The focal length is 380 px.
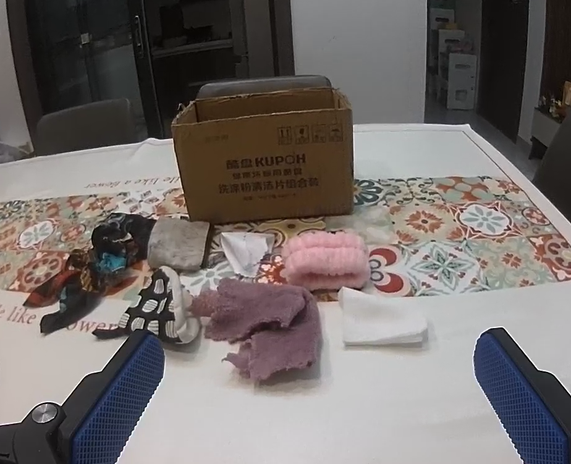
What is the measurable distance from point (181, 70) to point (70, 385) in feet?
12.077

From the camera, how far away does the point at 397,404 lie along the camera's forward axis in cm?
27.9

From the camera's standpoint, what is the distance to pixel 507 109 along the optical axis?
2748 millimetres

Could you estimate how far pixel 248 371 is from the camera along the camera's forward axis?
1.027 ft

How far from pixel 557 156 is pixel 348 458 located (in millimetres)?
711

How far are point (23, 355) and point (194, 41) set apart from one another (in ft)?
12.532

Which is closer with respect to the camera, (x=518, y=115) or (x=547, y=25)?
(x=547, y=25)

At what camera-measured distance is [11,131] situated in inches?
71.21

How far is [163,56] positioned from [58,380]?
3716 mm

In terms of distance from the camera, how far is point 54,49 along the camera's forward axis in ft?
5.482

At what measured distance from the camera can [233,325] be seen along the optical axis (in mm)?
362

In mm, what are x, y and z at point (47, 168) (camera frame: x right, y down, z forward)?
(-643, -162, 870)

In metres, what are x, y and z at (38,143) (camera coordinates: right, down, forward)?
(-0.783, -0.266, 0.991)

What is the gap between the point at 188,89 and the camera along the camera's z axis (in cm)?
355.7

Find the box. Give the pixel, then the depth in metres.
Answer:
(264,171), 0.490 metres

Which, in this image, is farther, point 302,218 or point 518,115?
point 518,115

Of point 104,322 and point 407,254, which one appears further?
point 407,254

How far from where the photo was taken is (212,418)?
11.25 inches
